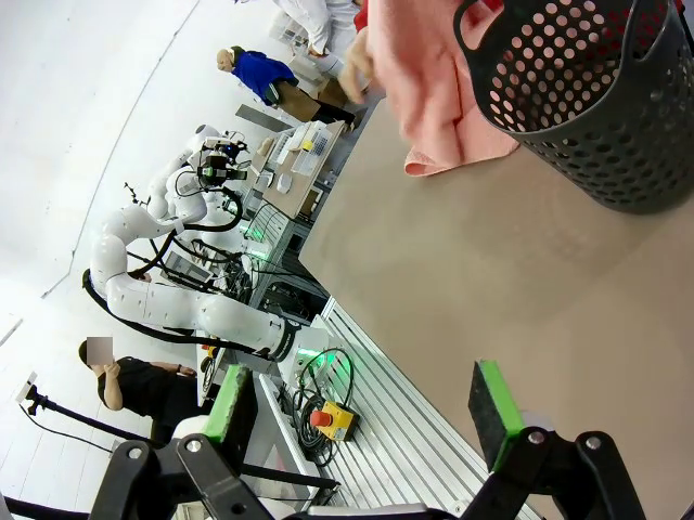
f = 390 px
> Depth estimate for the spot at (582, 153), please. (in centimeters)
That's 28.8 cm.
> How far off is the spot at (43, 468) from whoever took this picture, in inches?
It's 61.3 in away.
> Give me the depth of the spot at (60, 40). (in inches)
Somewhere near 96.0 in.
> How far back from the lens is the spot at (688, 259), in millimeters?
Roughly 294 mm.
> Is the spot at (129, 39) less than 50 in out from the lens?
No.
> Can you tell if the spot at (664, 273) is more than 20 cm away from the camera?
Yes.
